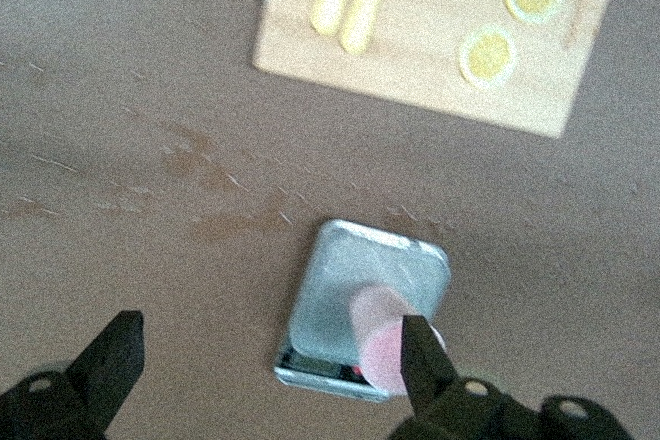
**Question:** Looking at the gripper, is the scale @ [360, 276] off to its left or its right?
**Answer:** Right.

